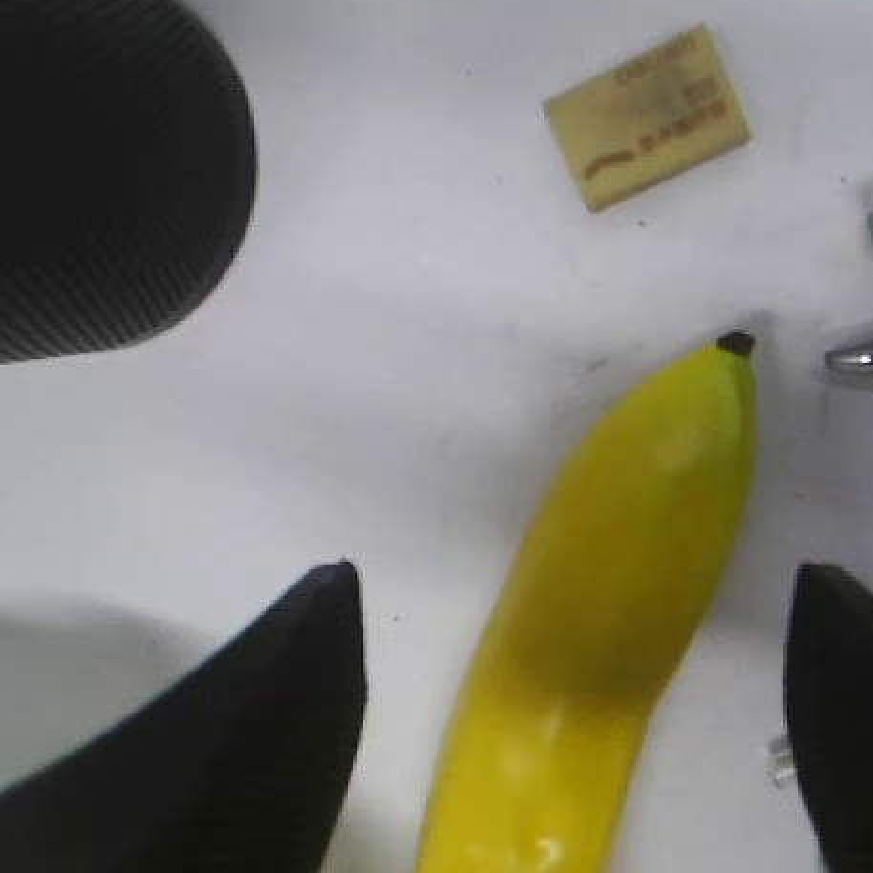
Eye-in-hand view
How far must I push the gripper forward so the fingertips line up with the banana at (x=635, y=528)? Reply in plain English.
Close to 4.2 cm.

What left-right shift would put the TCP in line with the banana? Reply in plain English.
Roughly 1.1 cm to the right for the banana.

